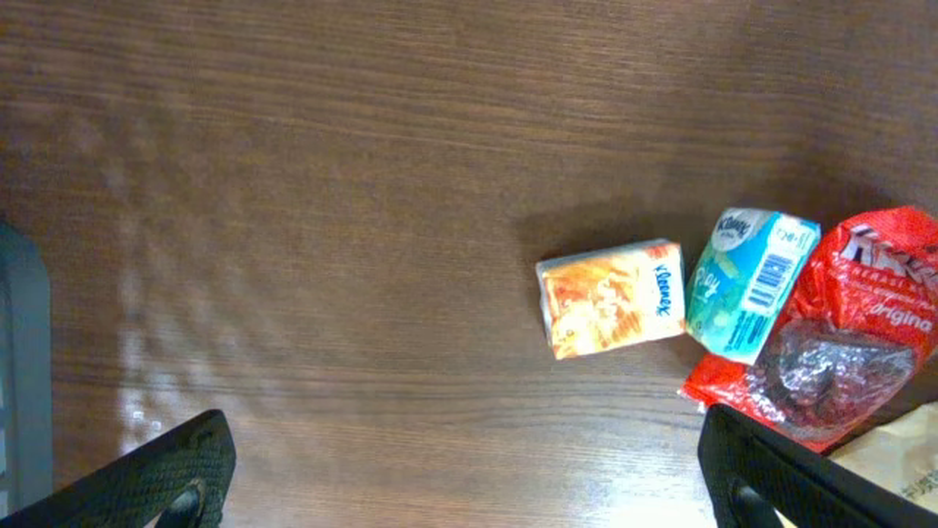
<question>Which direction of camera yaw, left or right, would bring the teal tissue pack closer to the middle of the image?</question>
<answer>right</answer>
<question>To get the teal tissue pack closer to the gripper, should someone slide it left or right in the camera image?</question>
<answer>left</answer>
